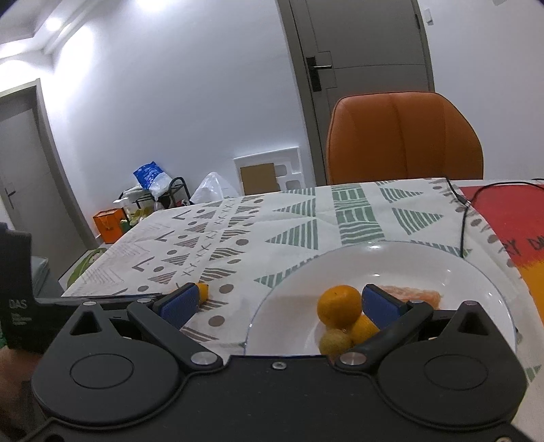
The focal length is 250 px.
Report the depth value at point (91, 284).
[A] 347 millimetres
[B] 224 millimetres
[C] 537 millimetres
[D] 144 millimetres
A
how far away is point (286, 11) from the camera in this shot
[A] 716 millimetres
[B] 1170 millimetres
B
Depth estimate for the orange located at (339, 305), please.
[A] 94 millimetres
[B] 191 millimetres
B
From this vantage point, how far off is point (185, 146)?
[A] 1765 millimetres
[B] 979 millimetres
A
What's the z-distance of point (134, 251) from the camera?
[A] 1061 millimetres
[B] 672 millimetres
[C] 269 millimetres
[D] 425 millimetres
D
